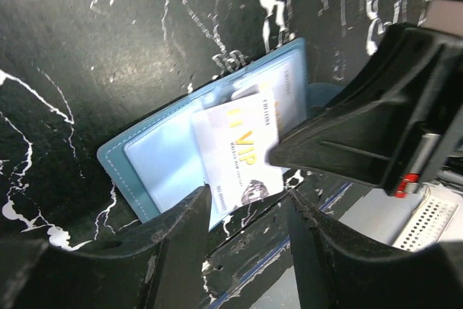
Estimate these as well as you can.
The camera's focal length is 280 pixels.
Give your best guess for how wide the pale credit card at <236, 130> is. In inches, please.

2.1 inches

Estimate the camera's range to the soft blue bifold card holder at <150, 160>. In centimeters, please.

15.6 centimeters

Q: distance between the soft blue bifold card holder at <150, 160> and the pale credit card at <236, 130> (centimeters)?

5.5 centimeters

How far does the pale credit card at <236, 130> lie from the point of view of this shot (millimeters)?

179 millimeters

